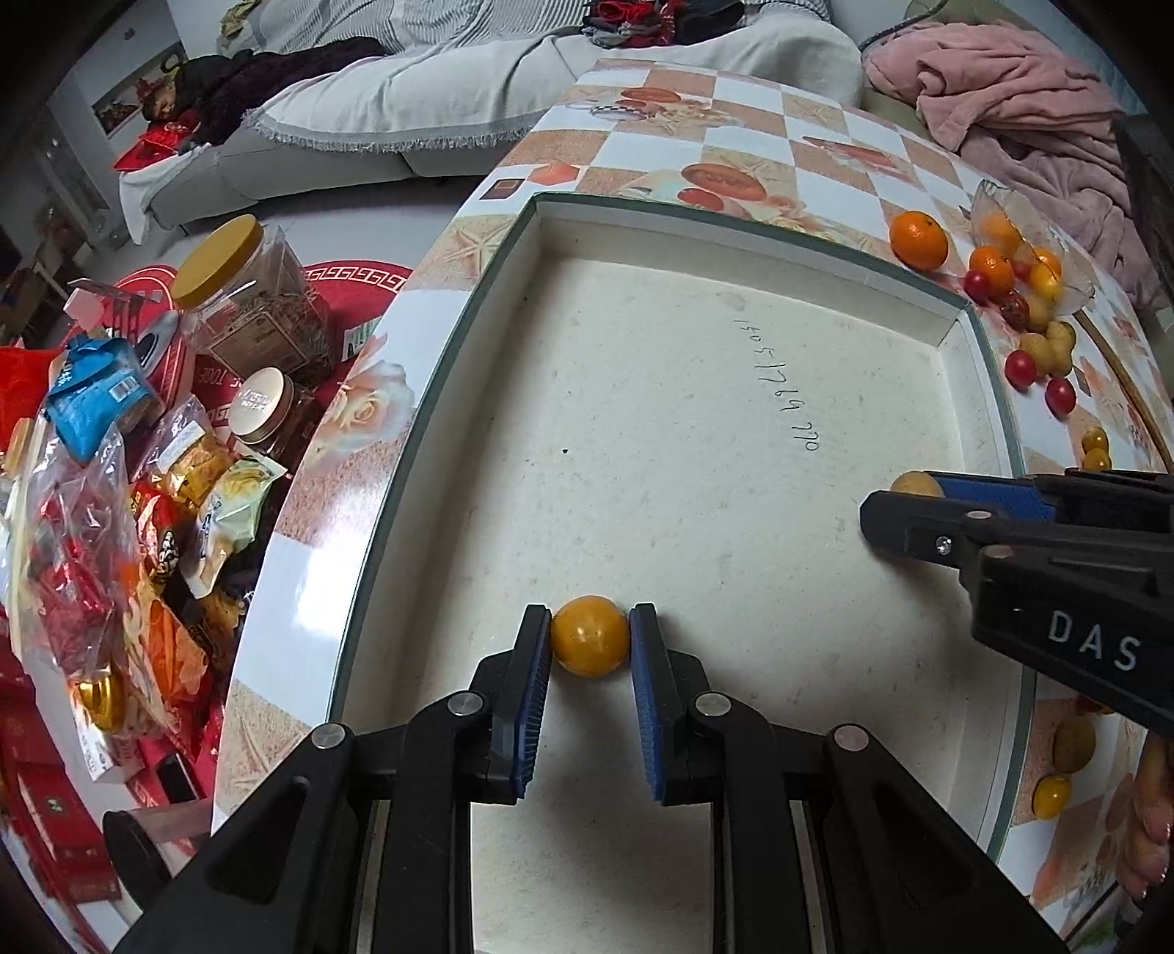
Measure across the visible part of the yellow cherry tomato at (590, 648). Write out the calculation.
Physical size ≈ 2.3 cm
Edge pixels: (590, 594), (590, 678)
Apparent size = 678 - 594 = 84 px
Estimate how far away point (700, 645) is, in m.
0.128
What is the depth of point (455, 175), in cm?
88.1
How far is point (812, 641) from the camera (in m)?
0.126
